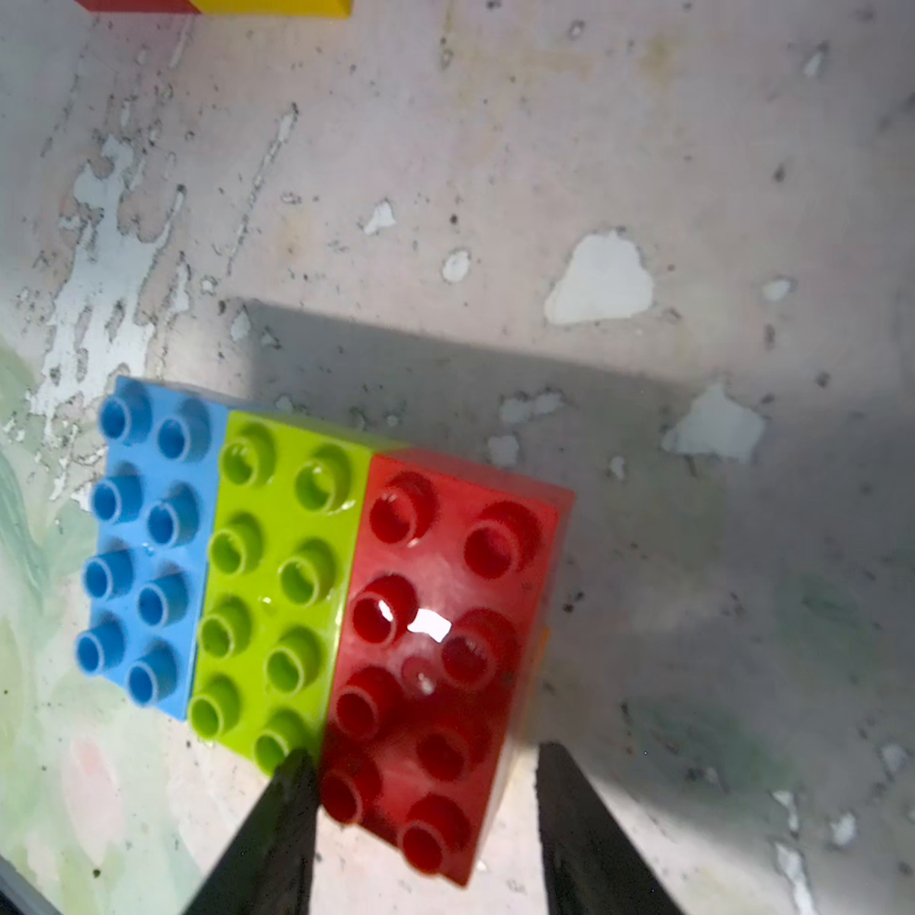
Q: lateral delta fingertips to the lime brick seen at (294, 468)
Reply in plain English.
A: Roughly 2.2 centimetres left for the lime brick seen at (294, 468).
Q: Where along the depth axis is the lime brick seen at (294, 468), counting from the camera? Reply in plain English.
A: 9.1 centimetres.
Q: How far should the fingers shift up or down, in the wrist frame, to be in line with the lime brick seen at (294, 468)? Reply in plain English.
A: Just 4.8 centimetres up.
